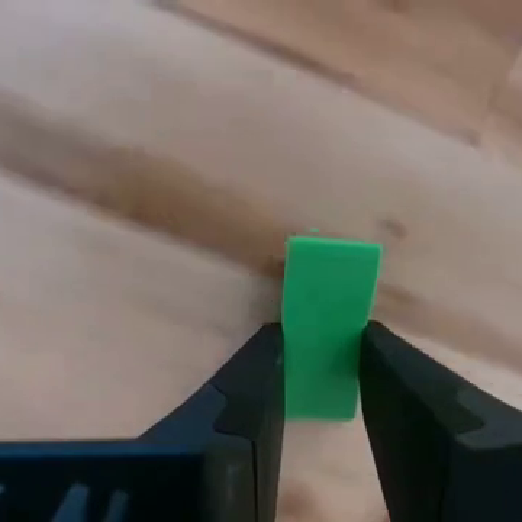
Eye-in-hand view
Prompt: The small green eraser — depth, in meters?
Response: 0.099m.

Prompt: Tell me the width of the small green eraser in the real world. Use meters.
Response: 0.017m.

